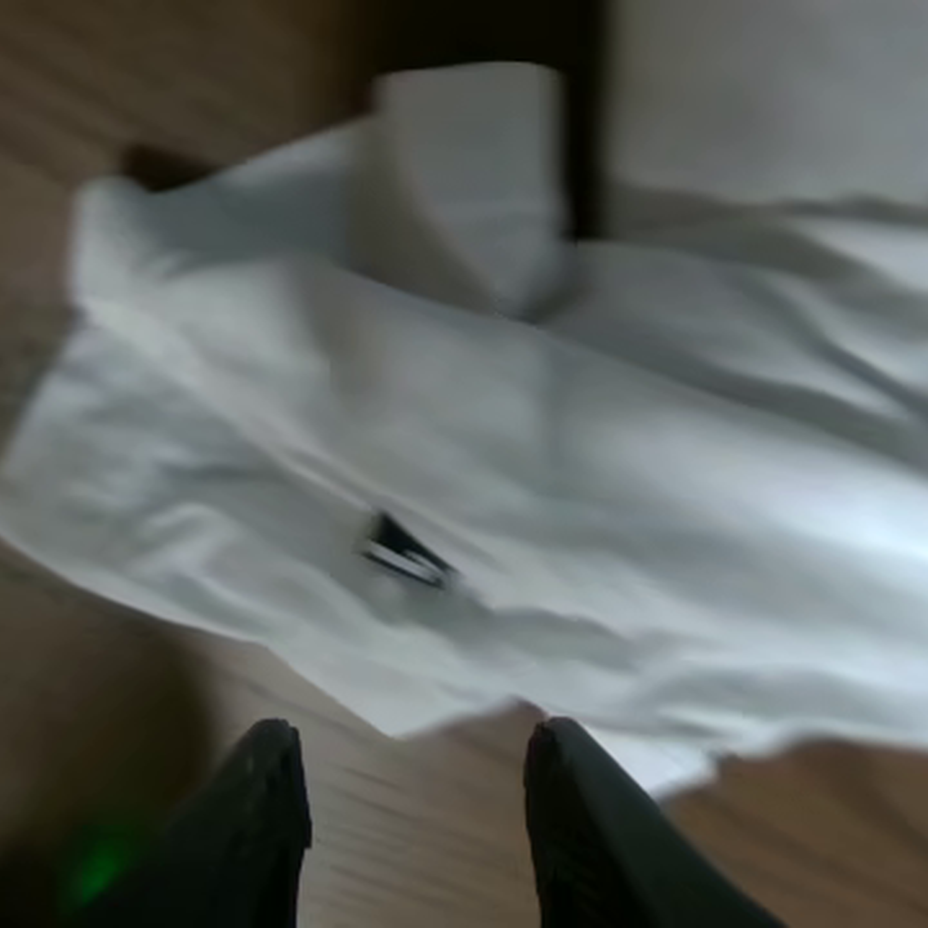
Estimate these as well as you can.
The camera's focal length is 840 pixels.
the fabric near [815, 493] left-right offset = 8 centimeters right
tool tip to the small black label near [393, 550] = 8 centimeters
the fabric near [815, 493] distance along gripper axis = 7 centimeters
